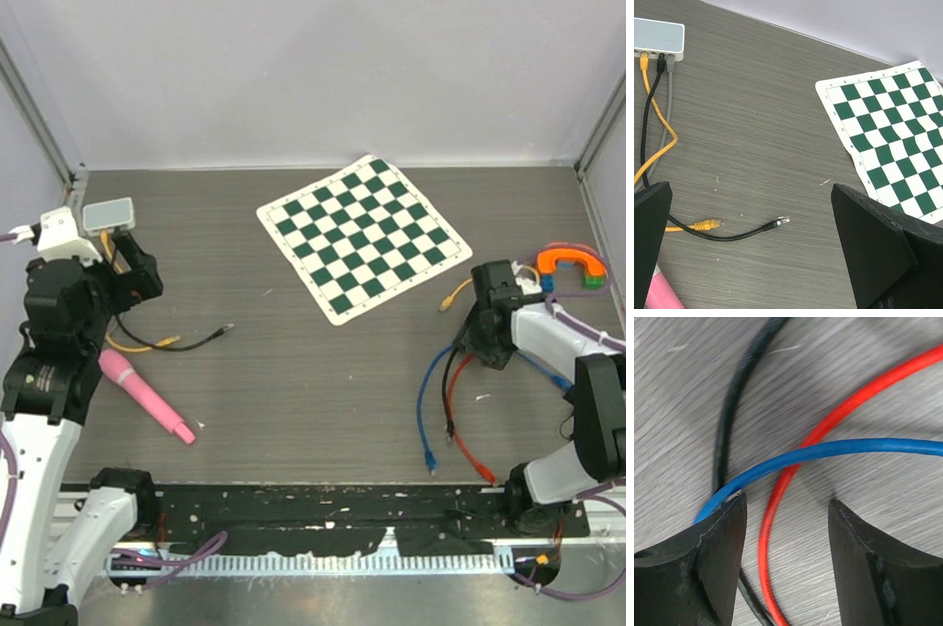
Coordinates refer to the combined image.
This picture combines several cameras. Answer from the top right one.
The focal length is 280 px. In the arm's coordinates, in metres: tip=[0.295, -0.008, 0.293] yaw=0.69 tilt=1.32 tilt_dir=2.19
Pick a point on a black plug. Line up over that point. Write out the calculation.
Black plug: at (660, 61)
Going straight down, the gripper lands at: (705, 248)
Offset right in the picture ~ -0.101 m
Offset up in the picture ~ 0.309 m
Picture right, in the arm's axes = (cos(yaw), sin(yaw)) = (cos(0.69), sin(0.69)) = (0.771, 0.637)
Picture up, in the arm's axes = (-sin(yaw), cos(yaw)) = (-0.637, 0.771)
Move = offset right * picture right + offset up * picture up = -0.101 * (0.771, 0.637) + 0.309 * (-0.637, 0.771) = (-0.275, 0.174) m
Goal = tip + move = (0.295, -0.008) + (-0.275, 0.174) = (0.020, 0.166) m
Length of the move = sqrt((-0.275)**2 + 0.174**2) = 0.325 m
Lined up before moving (within 0.02 m)? 0.325 >= 0.02, so no
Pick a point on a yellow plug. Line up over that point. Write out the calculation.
Yellow plug: at (643, 59)
Going straight down, the gripper lands at: (705, 248)
Offset right in the picture ~ -0.128 m
Offset up in the picture ~ 0.303 m
Picture right, in the arm's axes = (cos(yaw), sin(yaw)) = (cos(0.69), sin(0.69)) = (0.771, 0.637)
Picture up, in the arm's axes = (-sin(yaw), cos(yaw)) = (-0.637, 0.771)
Move = offset right * picture right + offset up * picture up = -0.128 * (0.771, 0.637) + 0.303 * (-0.637, 0.771) = (-0.292, 0.152) m
Goal = tip + move = (0.295, -0.008) + (-0.292, 0.152) = (0.003, 0.144) m
Length of the move = sqrt((-0.292)**2 + 0.152**2) = 0.329 m
Lined up before moving (within 0.02 m)? 0.329 >= 0.02, so no
